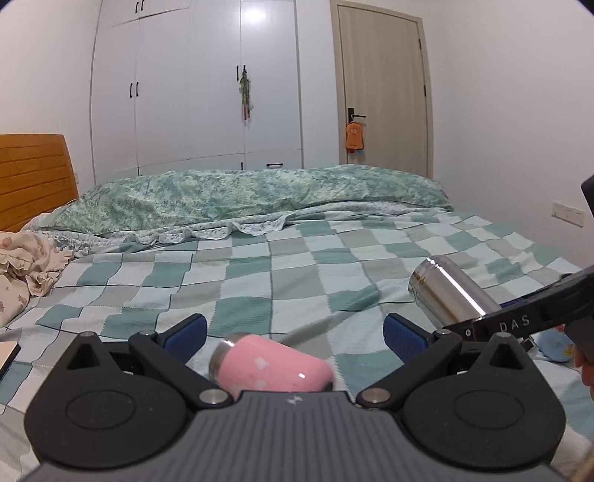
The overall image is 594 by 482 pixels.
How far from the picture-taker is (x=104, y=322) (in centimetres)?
39.9

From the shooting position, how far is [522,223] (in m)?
1.401

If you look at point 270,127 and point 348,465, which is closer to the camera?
point 348,465

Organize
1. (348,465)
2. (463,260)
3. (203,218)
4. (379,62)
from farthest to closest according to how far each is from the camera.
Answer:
(379,62), (203,218), (463,260), (348,465)

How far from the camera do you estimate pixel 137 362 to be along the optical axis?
0.081 m

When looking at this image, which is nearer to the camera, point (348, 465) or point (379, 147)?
point (348, 465)

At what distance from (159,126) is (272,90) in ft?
2.971

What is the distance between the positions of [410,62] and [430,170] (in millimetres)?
1041

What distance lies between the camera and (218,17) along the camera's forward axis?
1.561m

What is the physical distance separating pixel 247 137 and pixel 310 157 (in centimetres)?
50.8

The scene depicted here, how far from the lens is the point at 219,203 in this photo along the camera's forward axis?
0.968 metres

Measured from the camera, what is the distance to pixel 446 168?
2124mm

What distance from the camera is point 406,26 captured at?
5.908ft

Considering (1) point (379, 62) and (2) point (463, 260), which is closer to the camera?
(2) point (463, 260)

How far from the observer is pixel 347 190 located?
3.229 ft

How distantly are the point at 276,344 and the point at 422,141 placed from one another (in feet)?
8.145

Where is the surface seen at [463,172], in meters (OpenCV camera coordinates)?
(1.381, -0.611, 1.928)

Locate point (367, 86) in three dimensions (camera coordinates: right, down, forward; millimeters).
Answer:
(591, -1322, 1960)

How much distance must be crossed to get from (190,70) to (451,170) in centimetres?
228.0

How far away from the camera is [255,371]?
23.8 cm

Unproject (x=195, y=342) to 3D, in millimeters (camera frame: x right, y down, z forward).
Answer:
(-49, 47, 126)

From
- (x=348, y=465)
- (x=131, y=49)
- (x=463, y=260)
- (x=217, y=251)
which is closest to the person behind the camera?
(x=348, y=465)

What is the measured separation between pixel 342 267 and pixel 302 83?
1823 mm
